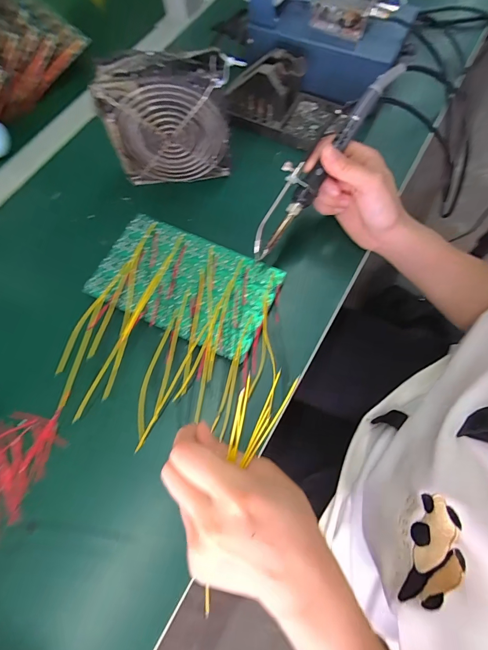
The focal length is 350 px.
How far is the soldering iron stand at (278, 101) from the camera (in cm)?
41.3
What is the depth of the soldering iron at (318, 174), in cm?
32.1
